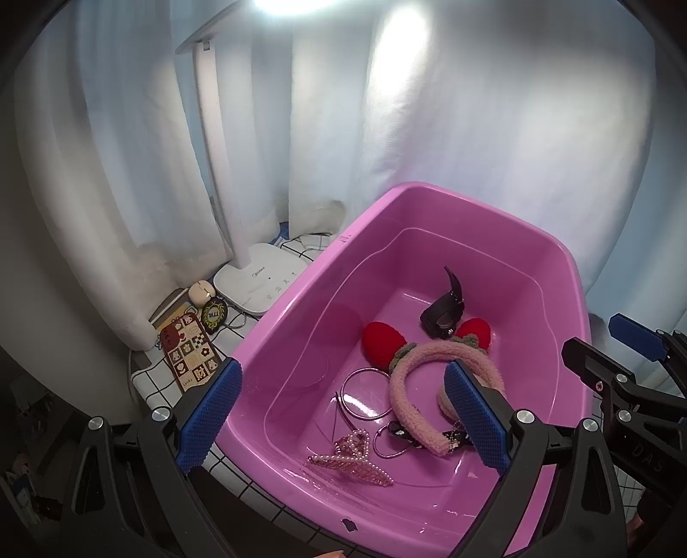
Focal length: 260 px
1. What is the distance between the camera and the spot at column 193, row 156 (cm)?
About 27.6 cm.
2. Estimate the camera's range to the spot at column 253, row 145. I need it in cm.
I'd say 35.1 cm.
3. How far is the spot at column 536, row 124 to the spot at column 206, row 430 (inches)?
Estimated: 15.3 in.
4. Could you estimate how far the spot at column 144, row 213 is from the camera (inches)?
Roughly 11.9 in.
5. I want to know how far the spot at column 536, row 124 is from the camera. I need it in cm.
It's roughly 20.2 cm from the lens.
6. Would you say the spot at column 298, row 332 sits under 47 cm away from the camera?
Yes
